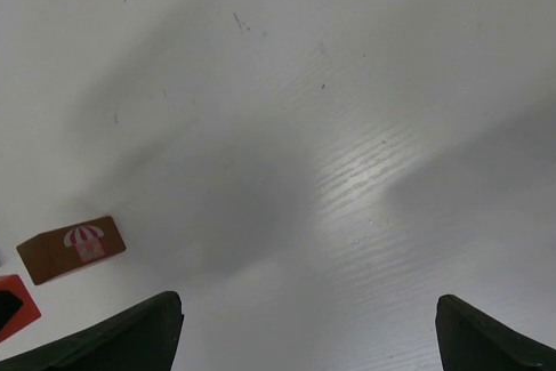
If the robot collected items in top-down order as shown in the photo, which of the red block @ x=29, y=312 or the brown block @ x=54, y=253 would be collected earlier?
The brown block.
Would the brown block @ x=54, y=253 get closer to the centre if the camera's view shifted right?
No.
If the robot grabbed at the view's centre and missed the red block @ x=29, y=312, on which side of the red block @ x=29, y=312 did that attempt land, right or left?
Right.
